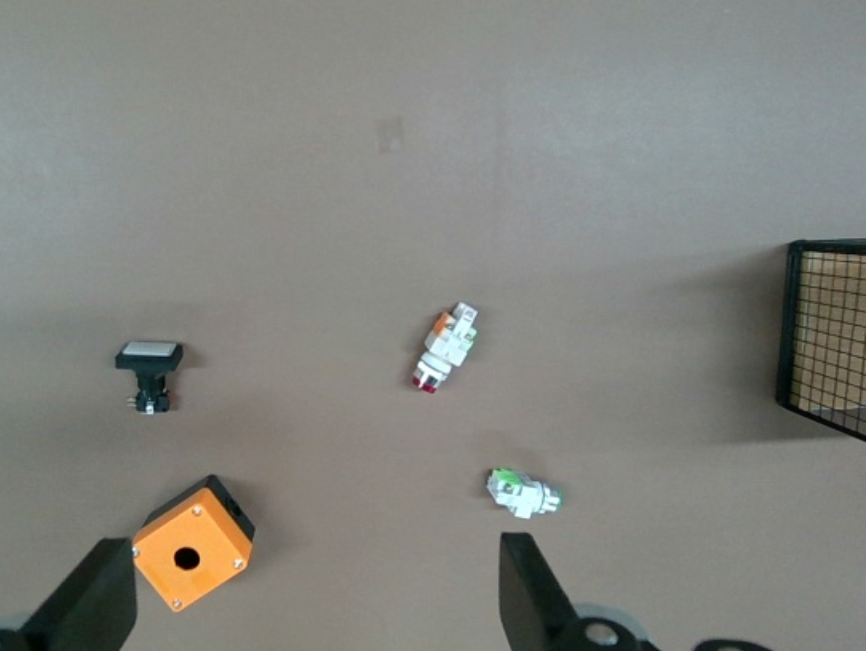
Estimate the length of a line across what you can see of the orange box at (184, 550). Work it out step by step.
Physical span ≈ 9.6 cm
Edge pixels: (145, 577), (242, 512)
Apparent span = sqrt((242 - 145)^2 + (577 - 512)^2) = 117 px
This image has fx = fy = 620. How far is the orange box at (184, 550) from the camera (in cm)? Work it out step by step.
Distance from the camera = focal length * physical span / apparent span = 620 * 9.6 / 117 = 50.9 cm
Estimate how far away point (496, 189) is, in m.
0.543
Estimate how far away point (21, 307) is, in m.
0.540
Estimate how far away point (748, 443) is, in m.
0.596
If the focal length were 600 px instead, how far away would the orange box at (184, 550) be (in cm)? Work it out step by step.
Distance from the camera = focal length * physical span / apparent span = 600 * 9.6 / 117 = 49.2 cm
